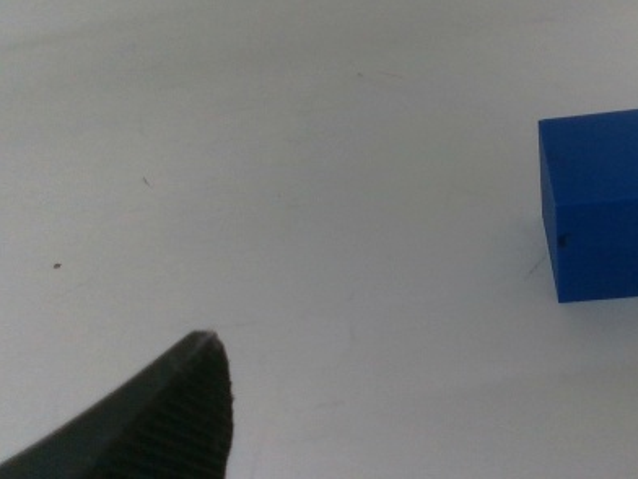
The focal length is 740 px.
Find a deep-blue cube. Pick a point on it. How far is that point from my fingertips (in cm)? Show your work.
Where the fingertips would meet: pixel (456, 381), depth ≈ 11.9 cm
Deep-blue cube: pixel (622, 180), depth ≈ 25.3 cm
Ahead = object depth − fingertip depth = 25.3 − 11.9 = 13.4 cm
Right of the fingertips ≈ 6.5 cm
Down from the fingertips ≈ -3.3 cm
Total distance = √(ahead² + right² + down²) = √(13.4² + 6.5² + (-3.3)²) = 15.3 cm
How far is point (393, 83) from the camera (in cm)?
42.1
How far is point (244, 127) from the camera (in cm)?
40.6
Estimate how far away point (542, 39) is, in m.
0.436
